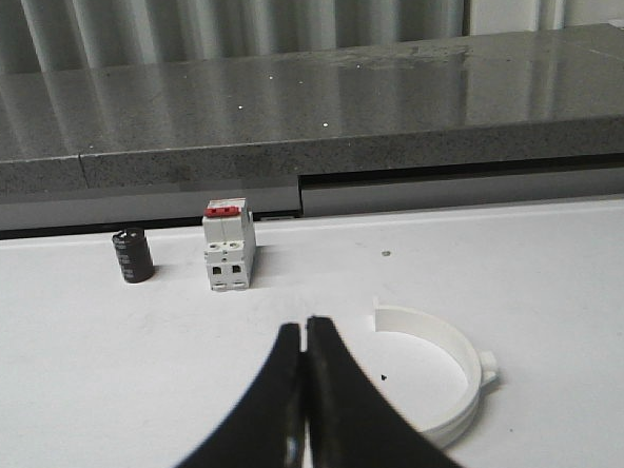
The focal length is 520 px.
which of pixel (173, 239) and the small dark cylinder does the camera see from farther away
Pixel (173, 239), by depth.
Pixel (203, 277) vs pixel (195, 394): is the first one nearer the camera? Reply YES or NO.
NO
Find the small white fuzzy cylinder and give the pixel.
I can't find the small white fuzzy cylinder in this picture.
